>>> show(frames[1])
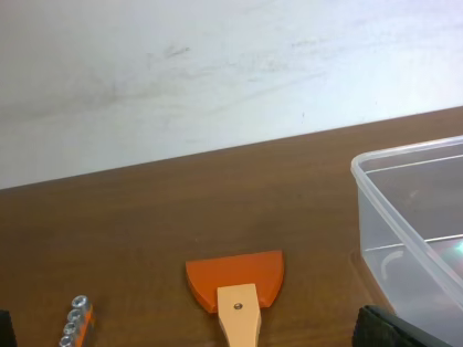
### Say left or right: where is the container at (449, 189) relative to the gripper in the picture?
right

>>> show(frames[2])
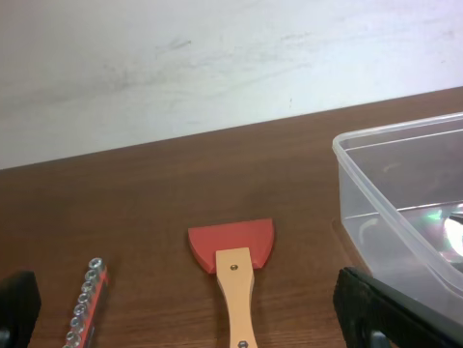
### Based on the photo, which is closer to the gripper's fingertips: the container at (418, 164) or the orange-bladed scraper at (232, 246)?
orange-bladed scraper

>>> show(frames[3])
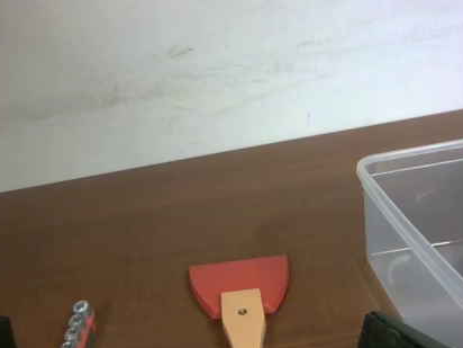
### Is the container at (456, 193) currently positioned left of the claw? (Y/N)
N

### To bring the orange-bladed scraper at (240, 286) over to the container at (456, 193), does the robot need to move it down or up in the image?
up

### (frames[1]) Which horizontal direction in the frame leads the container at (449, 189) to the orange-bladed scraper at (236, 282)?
left

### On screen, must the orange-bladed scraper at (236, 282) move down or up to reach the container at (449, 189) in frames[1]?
up

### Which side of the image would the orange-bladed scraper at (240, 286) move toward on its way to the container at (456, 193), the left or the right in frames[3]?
right

